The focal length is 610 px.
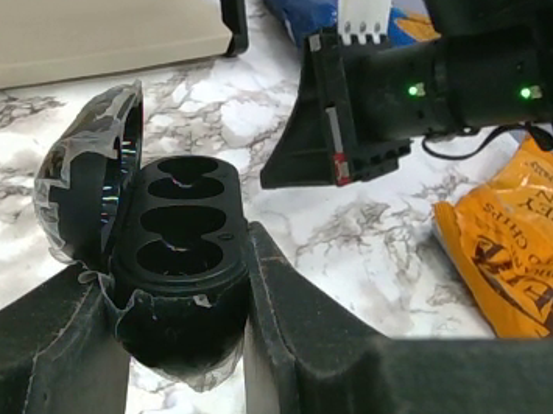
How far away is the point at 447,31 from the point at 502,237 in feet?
1.033

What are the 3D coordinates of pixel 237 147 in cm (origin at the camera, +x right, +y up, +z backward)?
(-3.5, 5.3, -53.1)

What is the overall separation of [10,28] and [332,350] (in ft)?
1.478

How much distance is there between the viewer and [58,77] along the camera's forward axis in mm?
460

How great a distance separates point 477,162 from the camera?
28.07 inches

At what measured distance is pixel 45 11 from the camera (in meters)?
0.474

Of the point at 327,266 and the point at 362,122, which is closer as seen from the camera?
the point at 362,122

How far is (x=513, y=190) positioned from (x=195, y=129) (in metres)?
0.345

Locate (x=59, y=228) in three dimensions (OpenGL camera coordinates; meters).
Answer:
(-0.035, -0.003, -0.095)

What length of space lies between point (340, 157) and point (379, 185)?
8.88 inches

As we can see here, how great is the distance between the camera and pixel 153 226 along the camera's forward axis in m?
0.122

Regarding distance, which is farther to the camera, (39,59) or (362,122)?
(39,59)

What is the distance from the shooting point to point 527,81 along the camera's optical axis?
1.041ft

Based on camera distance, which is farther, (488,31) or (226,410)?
(226,410)

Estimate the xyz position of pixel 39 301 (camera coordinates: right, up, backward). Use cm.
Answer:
(-3.7, -1.5, -9.3)

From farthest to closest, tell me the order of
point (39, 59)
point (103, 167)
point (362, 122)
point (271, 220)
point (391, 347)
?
point (271, 220) → point (39, 59) → point (362, 122) → point (103, 167) → point (391, 347)

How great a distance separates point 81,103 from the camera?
0.470 metres

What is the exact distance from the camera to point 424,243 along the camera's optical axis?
0.576m

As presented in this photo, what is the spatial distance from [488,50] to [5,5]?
36.0 cm

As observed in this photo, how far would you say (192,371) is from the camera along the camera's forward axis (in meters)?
0.105

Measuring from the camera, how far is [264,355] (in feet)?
0.267

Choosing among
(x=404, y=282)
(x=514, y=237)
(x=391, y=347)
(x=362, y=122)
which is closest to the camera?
(x=391, y=347)

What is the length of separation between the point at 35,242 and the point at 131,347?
0.310 meters
